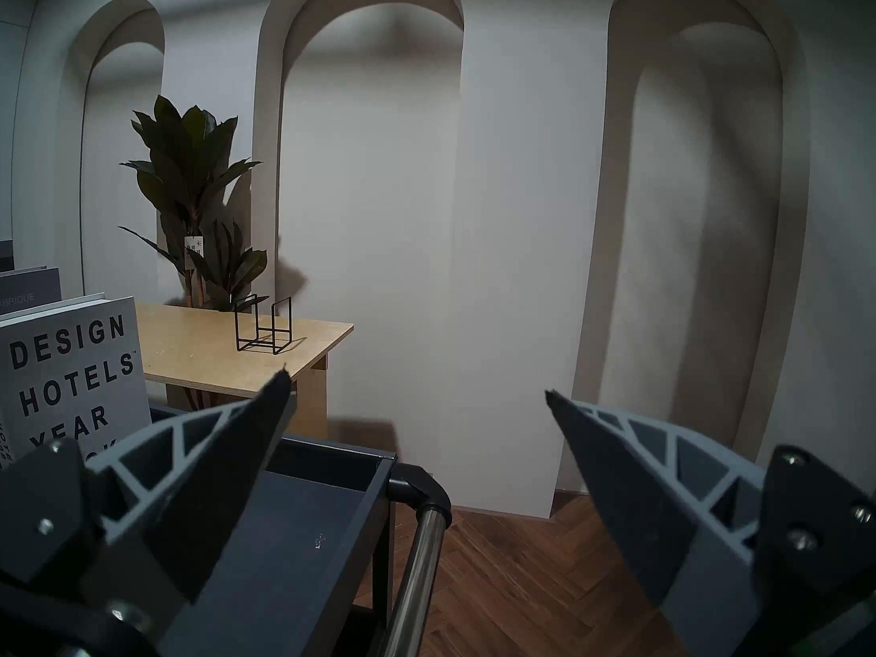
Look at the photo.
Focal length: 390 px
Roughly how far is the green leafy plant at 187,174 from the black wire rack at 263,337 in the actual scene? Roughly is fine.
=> 675 millimeters
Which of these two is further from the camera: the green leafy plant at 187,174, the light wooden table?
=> The green leafy plant
